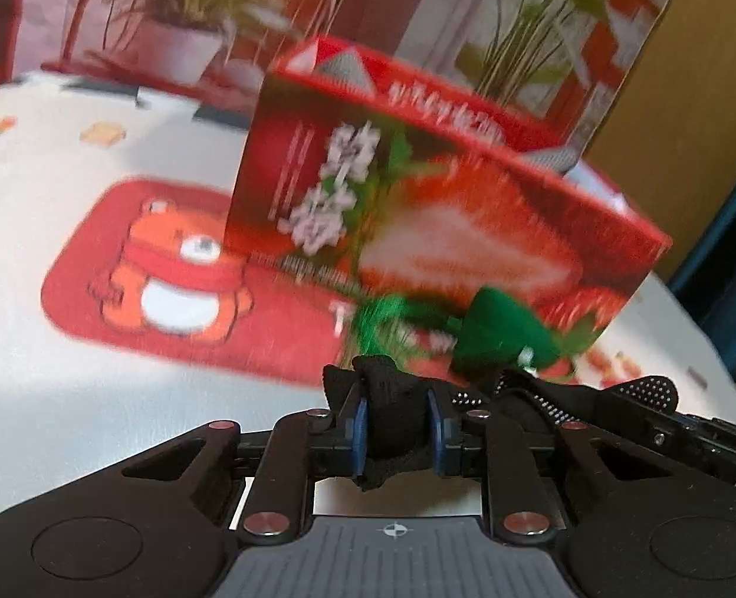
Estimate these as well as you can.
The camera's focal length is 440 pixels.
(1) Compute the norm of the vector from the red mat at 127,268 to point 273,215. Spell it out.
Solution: Ninety-eight millimetres.
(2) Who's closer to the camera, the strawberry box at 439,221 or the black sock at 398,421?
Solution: The black sock.
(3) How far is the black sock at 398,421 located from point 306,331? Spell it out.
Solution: One hundred thirty-one millimetres.
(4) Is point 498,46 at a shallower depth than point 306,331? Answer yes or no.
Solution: No.
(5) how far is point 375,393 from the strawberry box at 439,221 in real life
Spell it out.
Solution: One hundred fifty-six millimetres.
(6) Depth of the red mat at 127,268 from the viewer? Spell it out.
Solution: Two hundred thirty-seven millimetres.
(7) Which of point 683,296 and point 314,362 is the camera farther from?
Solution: Point 683,296.
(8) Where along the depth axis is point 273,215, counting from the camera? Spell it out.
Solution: Two hundred sixty-five millimetres.
